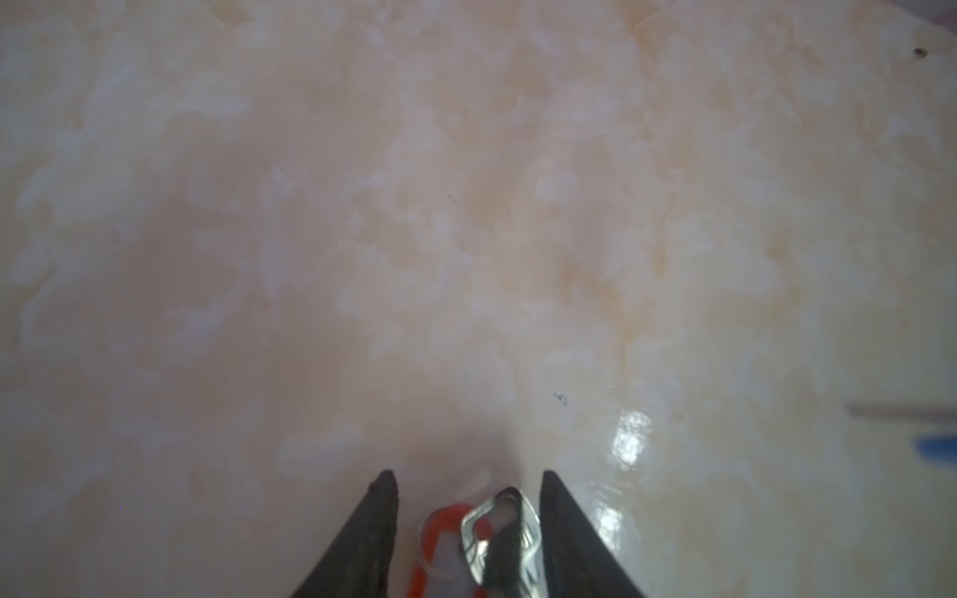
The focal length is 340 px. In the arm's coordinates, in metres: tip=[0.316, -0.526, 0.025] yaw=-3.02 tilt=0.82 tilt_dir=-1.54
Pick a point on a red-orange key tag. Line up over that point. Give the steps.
Red-orange key tag: pixel (440, 522)
Spot straight below the gripper: (458, 486)
Gap right in the picture ≈ -0.005 m
Gap up in the picture ≈ -0.009 m
Picture right, in the arm's axes = (cos(yaw), sin(yaw)) = (cos(-3.02), sin(-3.02)) = (-0.993, -0.121)
Picture up, in the arm's axes = (-sin(yaw), cos(yaw)) = (0.121, -0.993)
Move = gap right · picture right + gap up · picture up = -0.005 · (-0.993, -0.121) + (-0.009) · (0.121, -0.993) = (0.004, 0.010) m
New position = tip + move = (0.316, -0.526) + (0.004, 0.010) = (0.320, -0.516) m
Length of the move = √(0.004² + 0.010²) = 0.011 m
Lined up already (within 0.02 m)? 0.011 < 0.02, so yes
